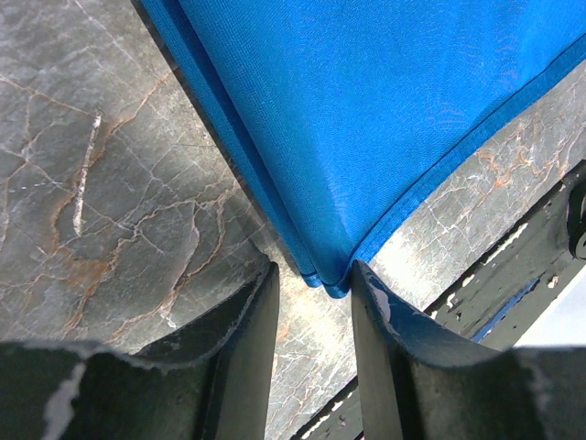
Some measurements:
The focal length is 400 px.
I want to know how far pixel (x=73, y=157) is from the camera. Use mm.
105
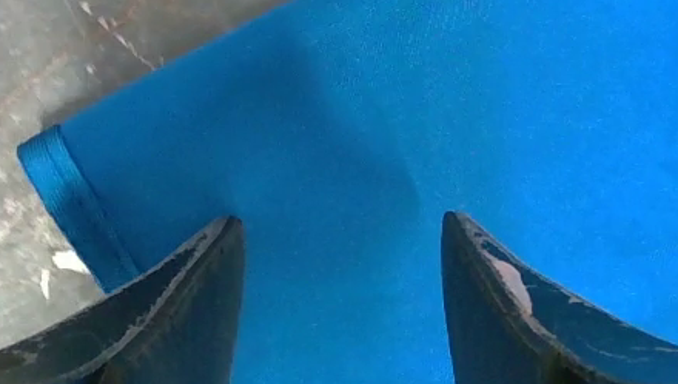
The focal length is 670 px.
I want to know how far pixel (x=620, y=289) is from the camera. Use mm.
184
